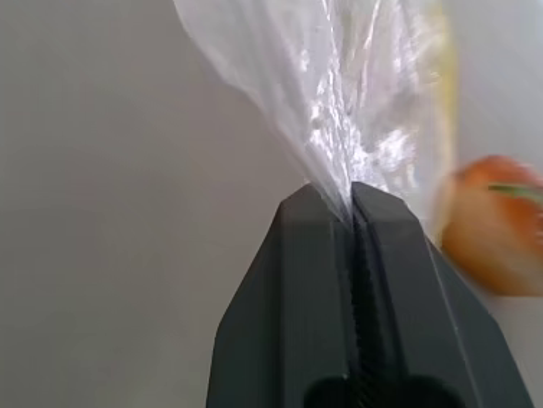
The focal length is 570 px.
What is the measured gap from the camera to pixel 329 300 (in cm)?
6.8

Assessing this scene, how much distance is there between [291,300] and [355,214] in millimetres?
22

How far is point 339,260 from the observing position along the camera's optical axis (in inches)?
2.97

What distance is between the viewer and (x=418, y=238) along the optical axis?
7.7 centimetres

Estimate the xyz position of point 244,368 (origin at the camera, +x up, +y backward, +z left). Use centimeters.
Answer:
(-1.8, -6.4, 0.3)

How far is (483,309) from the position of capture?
0.230 ft

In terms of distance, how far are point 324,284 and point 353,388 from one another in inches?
0.49

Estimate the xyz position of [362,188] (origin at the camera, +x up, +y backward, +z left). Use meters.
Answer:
(0.003, -0.091, -0.014)

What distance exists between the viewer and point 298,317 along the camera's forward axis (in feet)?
0.216

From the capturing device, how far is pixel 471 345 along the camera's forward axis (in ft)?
0.215

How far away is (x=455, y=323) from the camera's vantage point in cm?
6.7

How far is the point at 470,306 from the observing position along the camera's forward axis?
0.070 m

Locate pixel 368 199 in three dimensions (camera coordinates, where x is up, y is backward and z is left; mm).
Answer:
(1, -87, -15)

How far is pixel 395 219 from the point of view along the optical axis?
8.0 cm

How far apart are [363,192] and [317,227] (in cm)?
1.4

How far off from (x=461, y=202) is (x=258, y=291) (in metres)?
0.185
